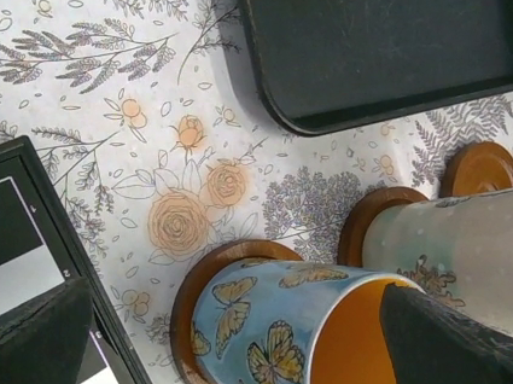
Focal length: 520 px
gripper axis vs the blue butterfly cup at pixel (290, 352): inside 3 centimeters? (Y/N)
N.
how far is the blue butterfly cup at pixel (290, 352) in front of gripper along the direction its pointing
[centimetres] No need to be exact. Tell me briefly.
2 centimeters ahead.
Left/right offset of the black tray at pixel (401, 25) with respect to the end effector? [centimetres] No need to be exact. Tell me briefly.
Estimate: 12 centimeters to the right.
